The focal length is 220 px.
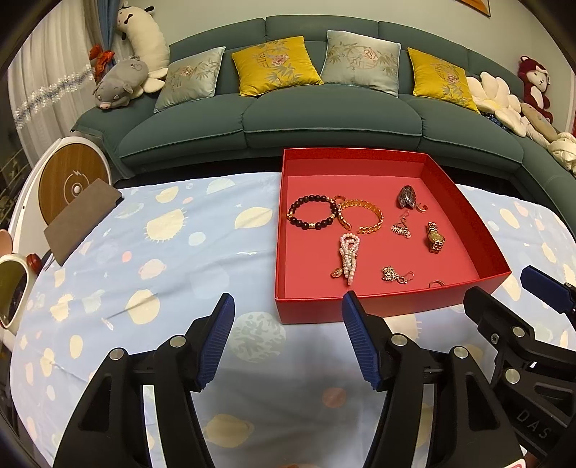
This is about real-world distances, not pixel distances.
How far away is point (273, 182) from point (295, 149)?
62 millimetres

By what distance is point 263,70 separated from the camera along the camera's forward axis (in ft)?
2.855

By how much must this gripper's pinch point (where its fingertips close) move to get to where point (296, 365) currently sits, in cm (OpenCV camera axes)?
(0.6, 6.7, 3.3)

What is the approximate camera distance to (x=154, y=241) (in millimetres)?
272

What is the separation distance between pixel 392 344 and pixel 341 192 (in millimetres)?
265

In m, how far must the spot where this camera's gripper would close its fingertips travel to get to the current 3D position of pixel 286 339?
0.070

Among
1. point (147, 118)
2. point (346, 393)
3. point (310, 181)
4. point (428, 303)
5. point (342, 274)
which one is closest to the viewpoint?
point (346, 393)

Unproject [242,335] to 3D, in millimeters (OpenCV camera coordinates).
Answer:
(-42, 83, 185)

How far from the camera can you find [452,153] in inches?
27.26

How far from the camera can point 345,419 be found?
0.420ft

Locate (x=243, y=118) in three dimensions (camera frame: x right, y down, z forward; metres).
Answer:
(-0.176, -0.473, 0.754)

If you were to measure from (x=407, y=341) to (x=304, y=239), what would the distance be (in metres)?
0.189

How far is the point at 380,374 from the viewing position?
62 millimetres

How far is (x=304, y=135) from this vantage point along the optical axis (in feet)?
2.455

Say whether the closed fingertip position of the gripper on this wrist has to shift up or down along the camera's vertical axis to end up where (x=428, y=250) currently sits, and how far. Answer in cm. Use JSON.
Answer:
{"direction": "up", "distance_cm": 2.4}

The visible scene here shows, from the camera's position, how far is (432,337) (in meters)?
0.162

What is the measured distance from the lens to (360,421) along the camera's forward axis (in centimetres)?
12.5

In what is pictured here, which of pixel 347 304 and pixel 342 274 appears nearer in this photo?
pixel 347 304

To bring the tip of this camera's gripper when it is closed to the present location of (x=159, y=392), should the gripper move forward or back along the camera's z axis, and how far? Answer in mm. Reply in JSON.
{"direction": "back", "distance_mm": 83}

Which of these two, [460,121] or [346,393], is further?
[460,121]

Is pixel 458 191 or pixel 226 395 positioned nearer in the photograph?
pixel 226 395

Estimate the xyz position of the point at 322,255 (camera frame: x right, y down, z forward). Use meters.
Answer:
(0.035, 0.014, 0.237)

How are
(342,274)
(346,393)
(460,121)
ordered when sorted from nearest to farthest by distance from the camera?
1. (346,393)
2. (342,274)
3. (460,121)

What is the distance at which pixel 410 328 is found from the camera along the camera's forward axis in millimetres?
172

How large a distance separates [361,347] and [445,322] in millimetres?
155

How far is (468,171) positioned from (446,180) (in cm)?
121.2

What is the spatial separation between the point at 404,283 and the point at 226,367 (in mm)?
187
